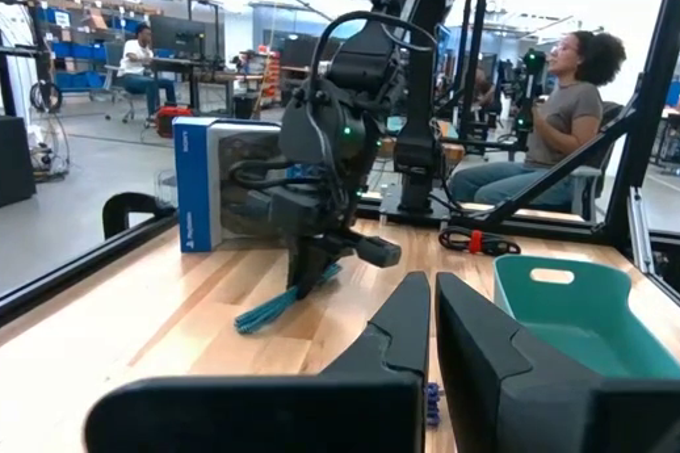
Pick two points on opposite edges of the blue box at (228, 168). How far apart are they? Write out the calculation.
Physical size ≈ 16.9 cm
Edge pixels: (226, 120), (233, 247)
Size in the image = √((233 − 226)² + (247 − 120)²) = 127 px
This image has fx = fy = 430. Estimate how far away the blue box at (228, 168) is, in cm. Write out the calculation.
Distance from the camera = focal length × physical size / size in the image = 430 × 16.9 / 127 = 57.2 cm
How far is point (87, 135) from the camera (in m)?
4.11
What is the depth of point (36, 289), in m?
0.41
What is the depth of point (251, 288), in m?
0.48
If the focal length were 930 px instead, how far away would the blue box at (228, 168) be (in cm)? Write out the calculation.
Distance from the camera = focal length × physical size / size in the image = 930 × 16.9 / 127 = 123.8 cm
